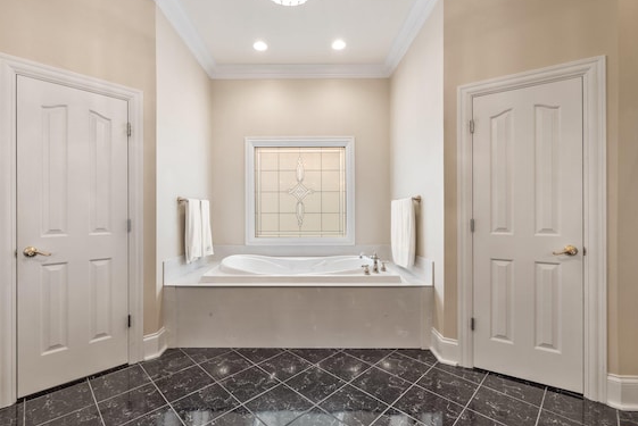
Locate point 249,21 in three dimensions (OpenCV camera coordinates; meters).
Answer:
(-0.62, -1.69, 2.62)

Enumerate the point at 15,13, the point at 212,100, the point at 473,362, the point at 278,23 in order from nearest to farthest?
1. the point at 15,13
2. the point at 473,362
3. the point at 278,23
4. the point at 212,100

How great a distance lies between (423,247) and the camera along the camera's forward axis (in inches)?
105

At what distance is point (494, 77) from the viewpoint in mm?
2057

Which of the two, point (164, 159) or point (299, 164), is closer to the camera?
point (164, 159)

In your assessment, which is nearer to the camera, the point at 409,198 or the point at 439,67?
the point at 439,67

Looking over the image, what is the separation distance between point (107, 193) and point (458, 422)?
99.6 inches

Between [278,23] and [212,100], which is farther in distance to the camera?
[212,100]

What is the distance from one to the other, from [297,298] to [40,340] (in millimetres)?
1648

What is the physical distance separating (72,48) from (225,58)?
1.64 meters

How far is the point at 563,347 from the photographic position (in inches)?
75.7

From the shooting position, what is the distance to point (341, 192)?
12.1 ft

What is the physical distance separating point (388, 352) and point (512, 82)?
2091 mm

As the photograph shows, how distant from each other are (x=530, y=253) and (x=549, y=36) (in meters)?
1.33

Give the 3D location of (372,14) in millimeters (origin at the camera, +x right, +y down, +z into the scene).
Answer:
(450, -1699, 2587)

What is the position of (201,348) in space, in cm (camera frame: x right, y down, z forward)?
(-95, 109, 243)

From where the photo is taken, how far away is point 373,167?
362cm

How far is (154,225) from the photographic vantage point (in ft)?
7.38

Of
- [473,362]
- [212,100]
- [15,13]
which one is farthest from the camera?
[212,100]

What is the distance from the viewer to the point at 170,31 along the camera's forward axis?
2466 millimetres

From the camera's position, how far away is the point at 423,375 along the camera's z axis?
6.83 feet

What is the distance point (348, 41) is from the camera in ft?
9.81

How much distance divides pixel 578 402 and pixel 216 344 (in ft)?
7.80
